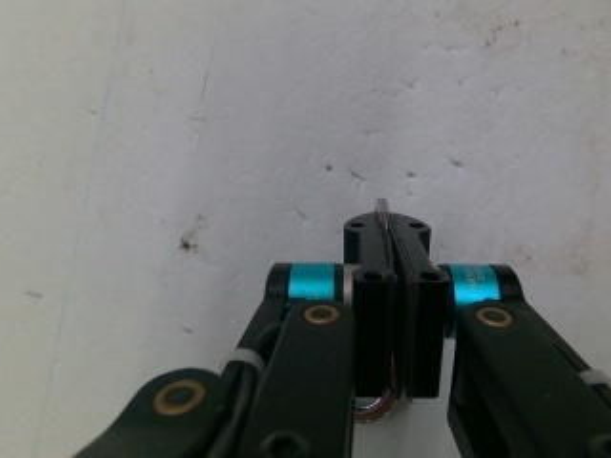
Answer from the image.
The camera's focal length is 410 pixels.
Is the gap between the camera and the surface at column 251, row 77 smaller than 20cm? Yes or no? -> Yes.
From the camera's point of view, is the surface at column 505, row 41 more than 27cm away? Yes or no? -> No.
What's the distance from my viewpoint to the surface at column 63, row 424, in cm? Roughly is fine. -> About 14cm.
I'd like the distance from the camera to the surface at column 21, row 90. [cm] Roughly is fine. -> About 15cm.
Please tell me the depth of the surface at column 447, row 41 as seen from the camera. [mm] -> About 124mm.
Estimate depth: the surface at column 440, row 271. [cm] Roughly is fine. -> About 8cm.
